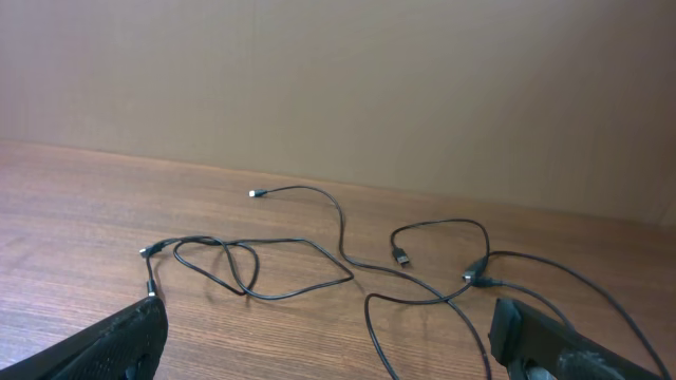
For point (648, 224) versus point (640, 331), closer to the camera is point (640, 331).
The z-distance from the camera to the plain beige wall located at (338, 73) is 556 mm.
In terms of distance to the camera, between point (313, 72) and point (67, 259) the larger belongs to point (313, 72).
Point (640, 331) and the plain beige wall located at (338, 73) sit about 503 mm from each other.
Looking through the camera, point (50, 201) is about 487 mm away.
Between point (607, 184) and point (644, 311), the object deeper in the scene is point (607, 184).
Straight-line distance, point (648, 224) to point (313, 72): 635 mm.
